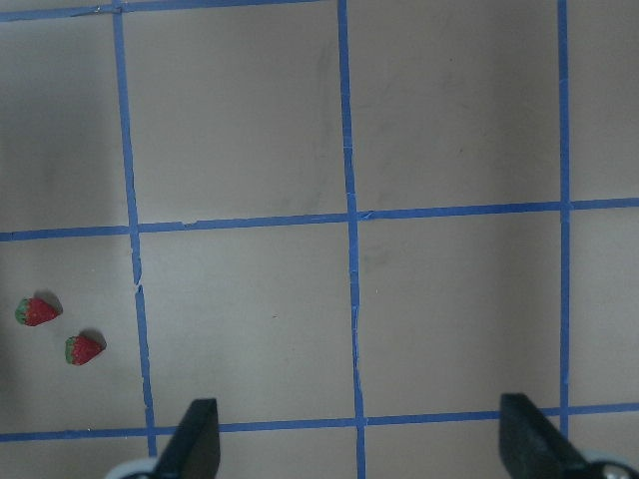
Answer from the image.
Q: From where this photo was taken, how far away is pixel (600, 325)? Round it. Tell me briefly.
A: Along the camera's viewing axis, pixel (600, 325) is 53 centimeters out.
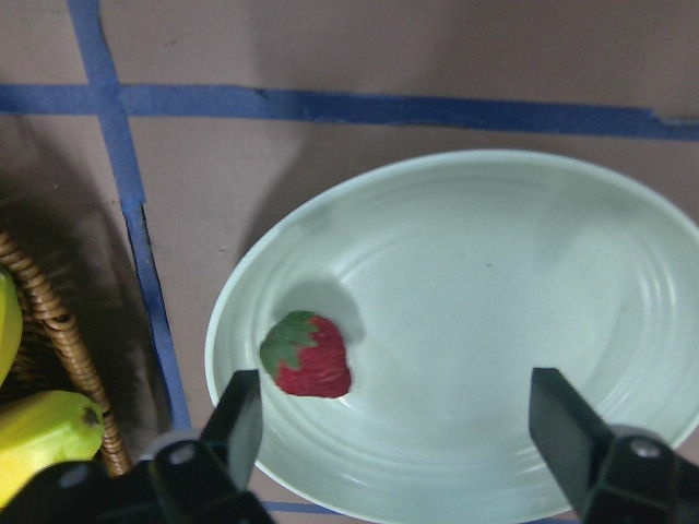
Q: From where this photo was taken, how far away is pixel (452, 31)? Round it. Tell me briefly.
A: Along the camera's viewing axis, pixel (452, 31) is 15 centimeters out.
